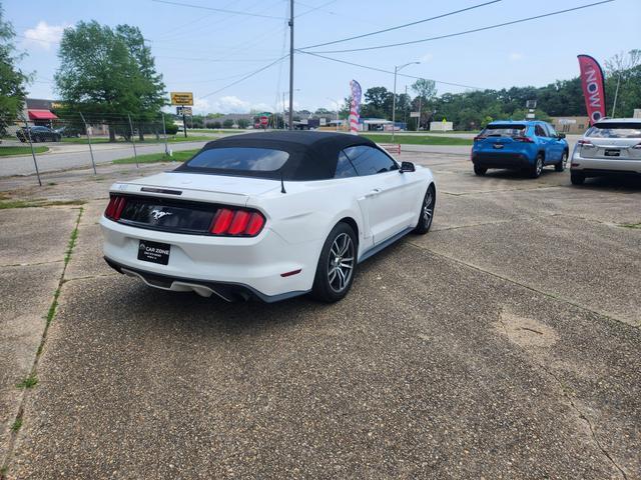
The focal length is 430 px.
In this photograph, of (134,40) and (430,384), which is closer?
(430,384)

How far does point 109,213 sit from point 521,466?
340 centimetres

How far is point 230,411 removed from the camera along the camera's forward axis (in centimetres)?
250

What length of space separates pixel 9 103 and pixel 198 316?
3796cm

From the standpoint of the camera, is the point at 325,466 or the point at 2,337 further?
the point at 2,337

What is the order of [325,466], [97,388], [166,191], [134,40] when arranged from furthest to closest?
1. [134,40]
2. [166,191]
3. [97,388]
4. [325,466]

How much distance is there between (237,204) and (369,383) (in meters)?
1.48

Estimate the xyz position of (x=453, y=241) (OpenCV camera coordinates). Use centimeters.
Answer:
(183, 2, 596)

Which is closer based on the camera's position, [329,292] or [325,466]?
[325,466]

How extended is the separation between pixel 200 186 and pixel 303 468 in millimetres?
2065

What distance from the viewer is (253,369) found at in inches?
114

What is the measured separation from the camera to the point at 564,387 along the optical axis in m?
2.74

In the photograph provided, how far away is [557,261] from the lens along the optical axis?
513 cm

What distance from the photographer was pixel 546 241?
19.6 feet

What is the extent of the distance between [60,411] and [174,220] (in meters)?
1.40

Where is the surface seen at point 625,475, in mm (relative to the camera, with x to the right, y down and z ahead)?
(1451, 1122, 2059)

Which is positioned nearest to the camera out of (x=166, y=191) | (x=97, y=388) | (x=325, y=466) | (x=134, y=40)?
(x=325, y=466)

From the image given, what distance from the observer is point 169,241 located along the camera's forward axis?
311 cm

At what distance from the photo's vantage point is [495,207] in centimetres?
845

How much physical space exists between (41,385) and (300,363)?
1641 millimetres

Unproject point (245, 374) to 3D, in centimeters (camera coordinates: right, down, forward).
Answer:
(-49, 89, 285)

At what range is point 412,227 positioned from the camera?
5.68 m

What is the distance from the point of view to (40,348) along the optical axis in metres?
3.15
